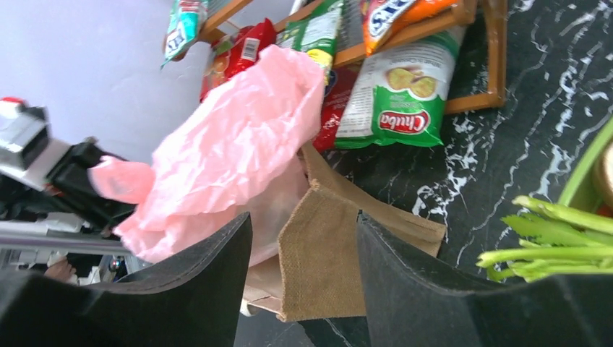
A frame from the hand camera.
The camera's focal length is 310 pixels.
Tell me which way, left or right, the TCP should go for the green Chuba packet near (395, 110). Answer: right
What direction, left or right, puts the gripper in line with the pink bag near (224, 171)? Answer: left
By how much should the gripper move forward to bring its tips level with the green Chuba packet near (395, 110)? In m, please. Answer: approximately 0.258 metres
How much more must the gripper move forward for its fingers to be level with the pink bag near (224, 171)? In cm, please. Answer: approximately 9.4 centimetres
